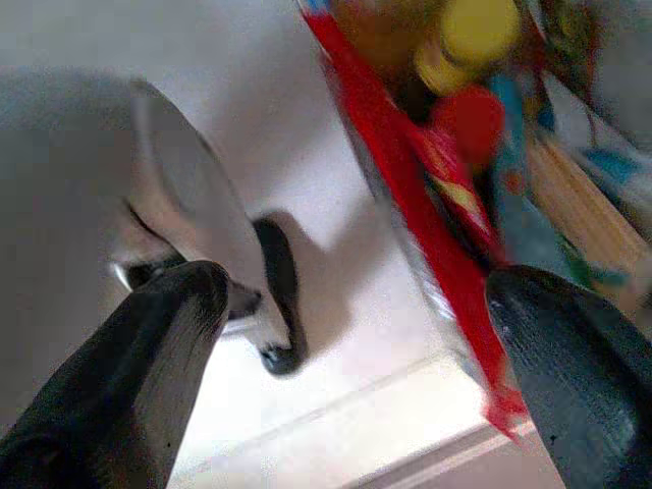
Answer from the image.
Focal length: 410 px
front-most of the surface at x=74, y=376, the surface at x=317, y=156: the surface at x=74, y=376
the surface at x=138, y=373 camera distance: 62 millimeters
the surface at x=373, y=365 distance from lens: 583 millimeters
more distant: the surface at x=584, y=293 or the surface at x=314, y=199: the surface at x=314, y=199
